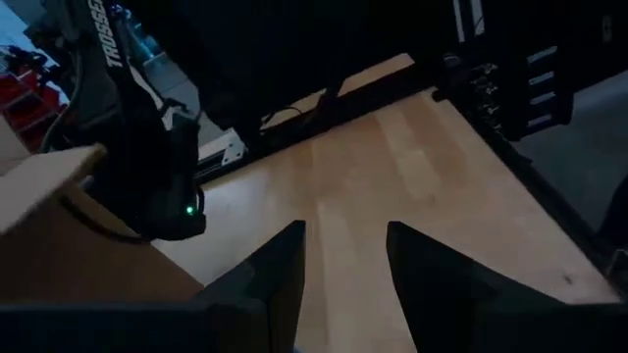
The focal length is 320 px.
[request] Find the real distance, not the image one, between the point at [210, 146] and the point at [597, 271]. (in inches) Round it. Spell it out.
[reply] Twenty-eight inches.
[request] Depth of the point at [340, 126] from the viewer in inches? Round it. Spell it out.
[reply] Twenty-four inches.
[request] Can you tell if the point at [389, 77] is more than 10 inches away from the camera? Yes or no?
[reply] Yes.
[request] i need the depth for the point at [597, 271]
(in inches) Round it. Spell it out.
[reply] Ten inches.
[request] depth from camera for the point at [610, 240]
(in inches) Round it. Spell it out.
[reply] Eleven inches.
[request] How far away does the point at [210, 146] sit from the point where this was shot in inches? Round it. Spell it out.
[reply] Thirty inches.
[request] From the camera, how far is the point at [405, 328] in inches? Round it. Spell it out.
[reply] Twelve inches.
